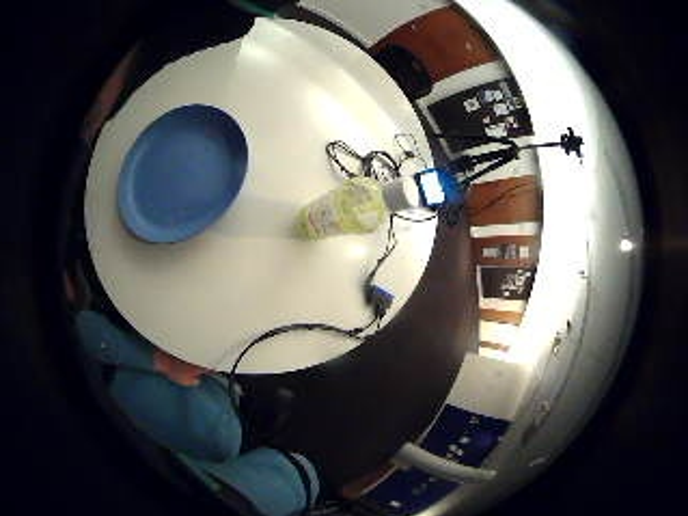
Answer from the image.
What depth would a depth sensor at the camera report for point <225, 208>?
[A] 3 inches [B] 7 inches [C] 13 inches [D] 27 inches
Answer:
B
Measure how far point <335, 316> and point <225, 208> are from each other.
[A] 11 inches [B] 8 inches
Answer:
A
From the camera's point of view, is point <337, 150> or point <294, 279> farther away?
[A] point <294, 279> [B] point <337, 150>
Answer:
B
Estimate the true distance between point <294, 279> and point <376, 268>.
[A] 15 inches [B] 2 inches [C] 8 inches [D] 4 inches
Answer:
C
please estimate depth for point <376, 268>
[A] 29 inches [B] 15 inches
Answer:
B
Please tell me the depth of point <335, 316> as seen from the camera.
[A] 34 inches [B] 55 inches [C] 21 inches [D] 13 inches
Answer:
D
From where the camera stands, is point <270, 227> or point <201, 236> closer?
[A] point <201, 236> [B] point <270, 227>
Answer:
A
